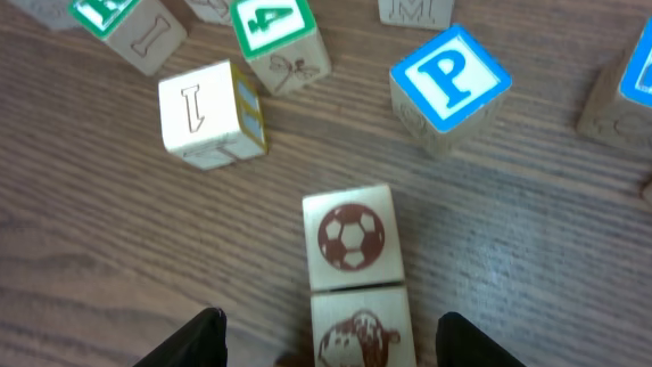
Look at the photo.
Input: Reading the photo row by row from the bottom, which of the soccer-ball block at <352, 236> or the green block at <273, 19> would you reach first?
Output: The soccer-ball block.
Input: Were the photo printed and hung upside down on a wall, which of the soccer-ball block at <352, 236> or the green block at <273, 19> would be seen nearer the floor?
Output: The green block.
